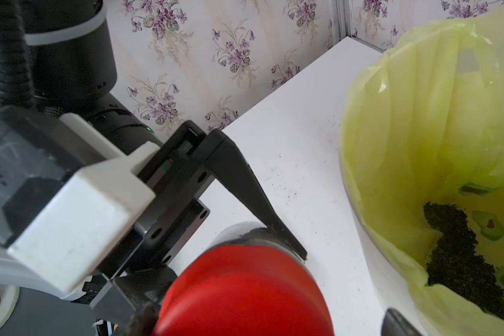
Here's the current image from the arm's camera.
**Question:** Suppose a toss meant for the lid at (244, 327) hit the yellow-green avocado liner at (459, 99) instead. Did it go wide to the left or right of the target, as seen by the camera?
1) left
2) right
**Answer:** 2) right

**Question:** After a quarter turn to the right, which edge would the yellow-green avocado liner at (459, 99) be closer to, the top or bottom?
1) top
2) bottom
**Answer:** 2) bottom

**Question:** If this image were a map with north pointing down, which of the yellow-green avocado liner at (459, 99) or the lid at (244, 327) would lie further north?
1) the lid
2) the yellow-green avocado liner
**Answer:** 1) the lid

